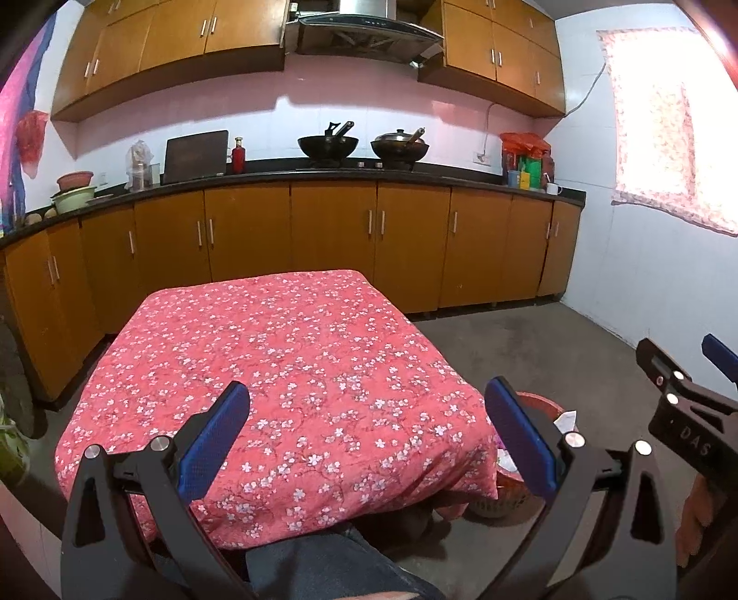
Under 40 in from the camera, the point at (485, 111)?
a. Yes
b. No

b.

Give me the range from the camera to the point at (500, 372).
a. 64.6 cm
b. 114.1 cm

b.

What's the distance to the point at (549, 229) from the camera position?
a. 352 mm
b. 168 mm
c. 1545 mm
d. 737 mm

c.

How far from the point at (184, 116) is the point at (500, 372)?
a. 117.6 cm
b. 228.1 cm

b.

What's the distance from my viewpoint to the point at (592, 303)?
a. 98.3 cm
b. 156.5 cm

b.

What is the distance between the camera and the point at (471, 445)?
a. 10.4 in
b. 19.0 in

a.

